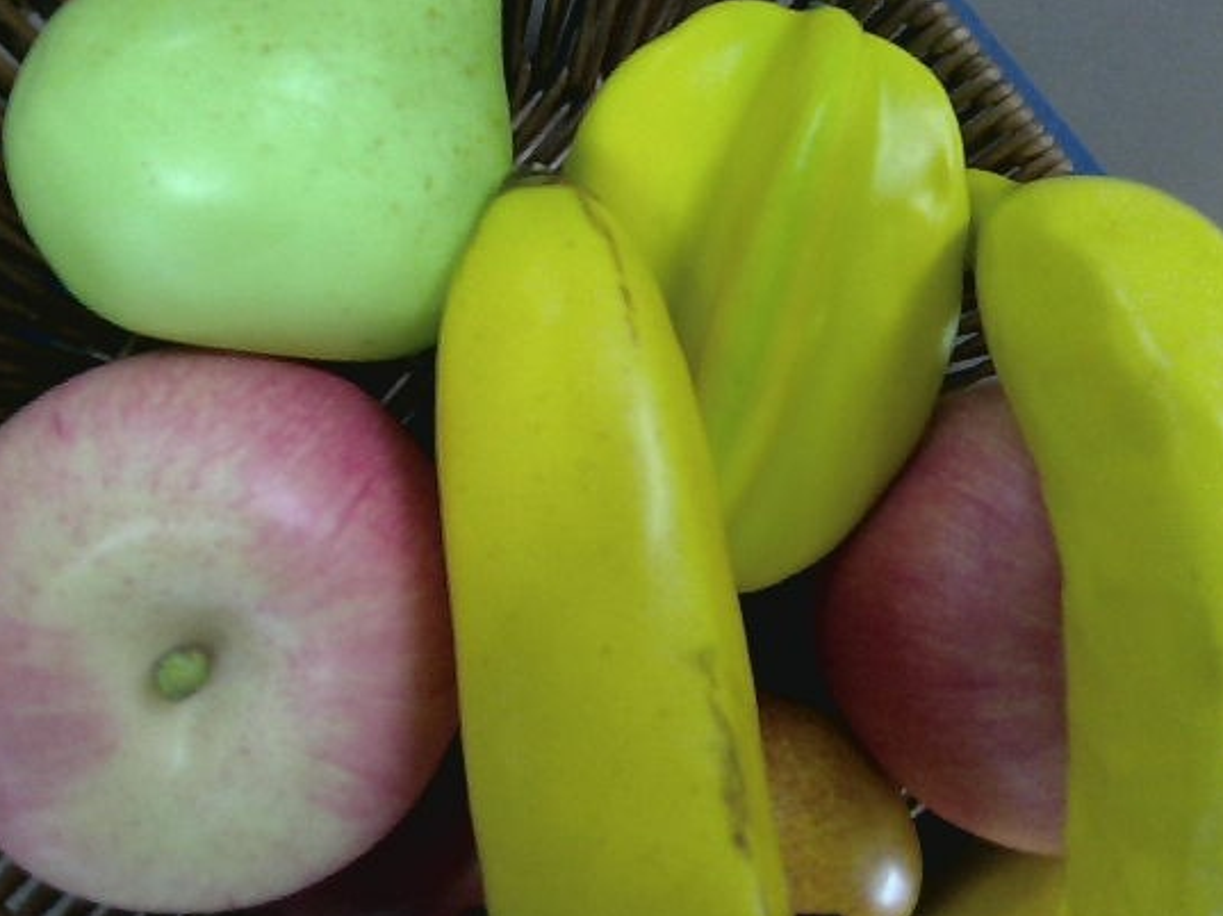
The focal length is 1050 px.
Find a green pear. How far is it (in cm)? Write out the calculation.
Location: (258, 124)
Edge pixels: (10, 105), (506, 105)
Size in the image = 506 - 10 = 496 px
Physical size ~ 6.9 cm
Distance from the camera = focal length * physical size / size in the image = 1050 * 6.9 / 496 = 14.6 cm
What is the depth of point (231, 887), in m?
0.143
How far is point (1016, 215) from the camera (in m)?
0.135
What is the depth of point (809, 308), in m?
0.140
